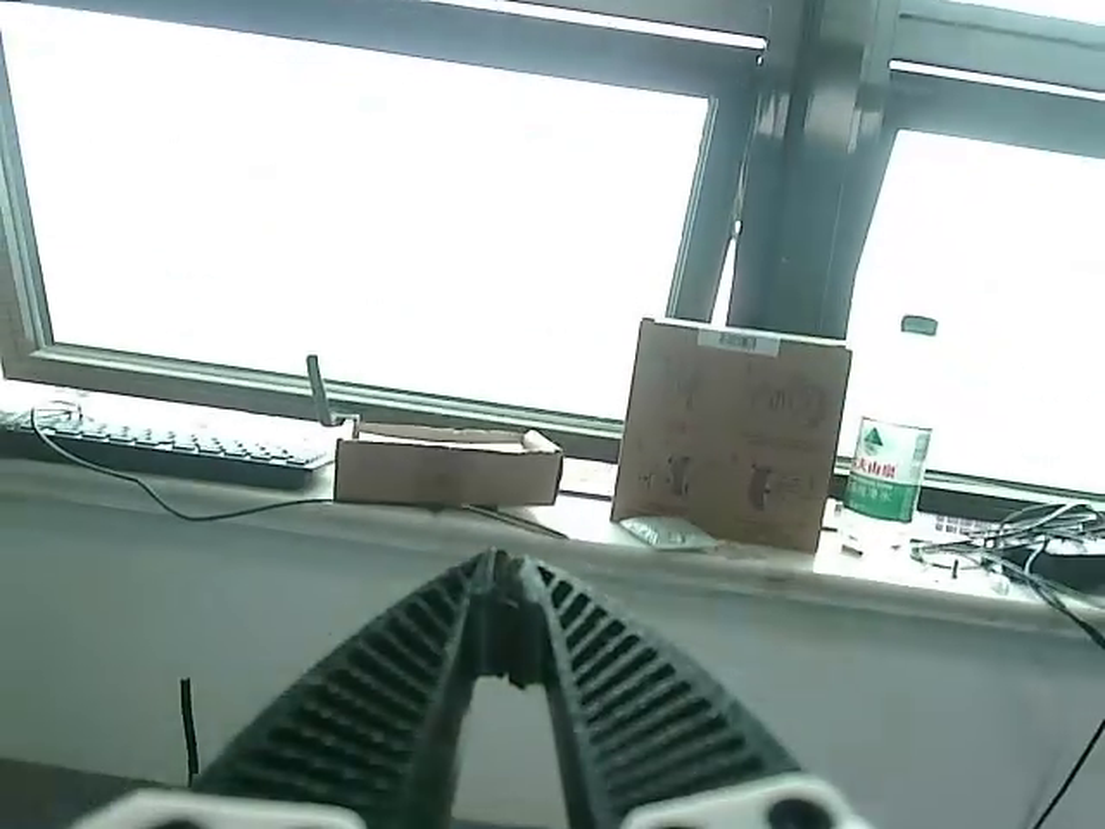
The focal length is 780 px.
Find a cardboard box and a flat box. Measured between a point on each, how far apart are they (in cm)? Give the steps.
Cardboard box: pixel (736, 434), depth ≈ 64.1 cm
Flat box: pixel (441, 467), depth ≈ 63.6 cm
Offset across the image ≈ 24.4 cm
Depth offset = 64.1 − 63.6 = 0.5 cm
Distance = √(offset across the image² + depth offset²) = √(24.4² + 0.5²) = 24.4 cm
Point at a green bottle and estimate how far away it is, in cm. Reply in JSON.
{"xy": [879, 470], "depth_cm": 74.2}
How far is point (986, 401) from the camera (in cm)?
87.9
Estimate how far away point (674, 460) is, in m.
0.651
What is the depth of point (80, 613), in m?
0.643
